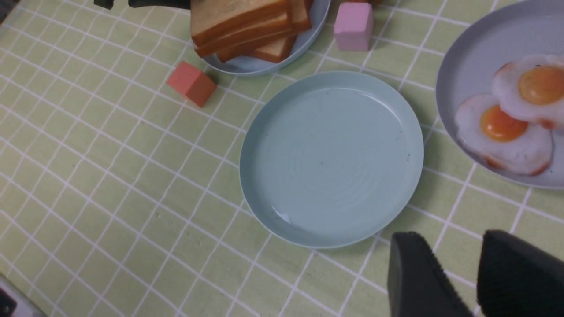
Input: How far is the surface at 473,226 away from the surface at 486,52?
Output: roughly 0.172 m
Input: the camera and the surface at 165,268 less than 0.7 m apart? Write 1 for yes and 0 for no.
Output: 1
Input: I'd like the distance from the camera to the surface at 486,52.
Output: roughly 0.391 m
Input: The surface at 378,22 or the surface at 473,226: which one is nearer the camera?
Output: the surface at 473,226
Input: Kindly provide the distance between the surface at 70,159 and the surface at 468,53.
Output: roughly 0.496 m
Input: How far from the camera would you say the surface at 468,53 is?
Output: roughly 0.395 m
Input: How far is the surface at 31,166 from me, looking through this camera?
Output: roughly 0.551 m
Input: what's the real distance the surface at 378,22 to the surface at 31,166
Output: roughly 0.493 m
